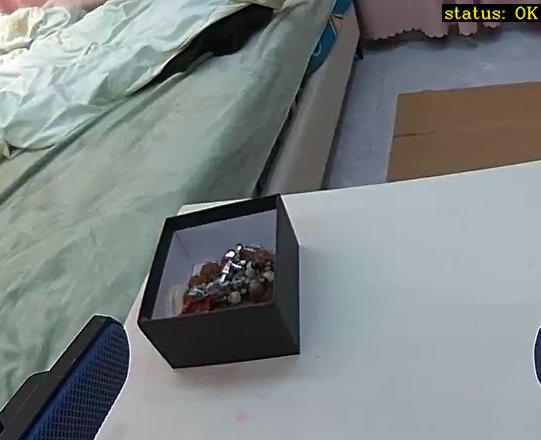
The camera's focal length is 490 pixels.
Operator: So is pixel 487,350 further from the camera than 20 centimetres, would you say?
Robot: Yes
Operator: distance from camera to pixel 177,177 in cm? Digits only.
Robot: 58.8
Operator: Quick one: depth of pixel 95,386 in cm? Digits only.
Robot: 9.6
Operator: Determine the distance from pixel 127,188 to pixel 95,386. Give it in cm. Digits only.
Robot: 53.4
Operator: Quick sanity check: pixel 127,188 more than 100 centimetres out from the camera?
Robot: No
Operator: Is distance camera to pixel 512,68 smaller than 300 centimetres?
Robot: Yes
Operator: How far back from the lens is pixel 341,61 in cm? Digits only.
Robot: 136.2
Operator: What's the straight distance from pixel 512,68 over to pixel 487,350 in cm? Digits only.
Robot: 137.8
